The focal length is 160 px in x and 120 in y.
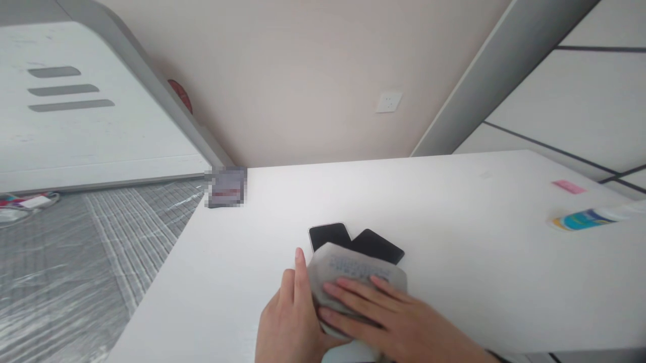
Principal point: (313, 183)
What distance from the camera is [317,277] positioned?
0.23 meters

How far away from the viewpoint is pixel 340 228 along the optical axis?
0.29m

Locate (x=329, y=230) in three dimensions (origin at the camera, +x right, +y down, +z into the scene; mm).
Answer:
(30, 113, 293)

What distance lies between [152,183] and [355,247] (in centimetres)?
90.1

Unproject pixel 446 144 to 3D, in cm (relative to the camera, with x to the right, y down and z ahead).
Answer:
(61.0, -23.9, 73.2)

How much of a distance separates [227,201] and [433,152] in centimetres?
94.3

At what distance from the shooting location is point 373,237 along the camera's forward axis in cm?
27.4

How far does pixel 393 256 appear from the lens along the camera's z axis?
246mm

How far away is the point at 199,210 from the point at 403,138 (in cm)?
91.5

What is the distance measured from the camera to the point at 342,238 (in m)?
0.28

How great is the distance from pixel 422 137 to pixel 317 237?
2.928 ft

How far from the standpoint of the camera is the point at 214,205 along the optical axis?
386 mm

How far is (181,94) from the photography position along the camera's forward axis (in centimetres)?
55.6

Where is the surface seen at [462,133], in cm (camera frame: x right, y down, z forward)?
(61.5, -27.6, 66.1)

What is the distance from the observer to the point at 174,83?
19.71 inches

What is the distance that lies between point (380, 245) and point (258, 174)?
363mm

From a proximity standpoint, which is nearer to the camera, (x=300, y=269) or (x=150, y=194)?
(x=300, y=269)

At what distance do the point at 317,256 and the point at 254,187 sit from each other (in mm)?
275

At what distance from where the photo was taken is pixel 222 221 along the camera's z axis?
332 millimetres
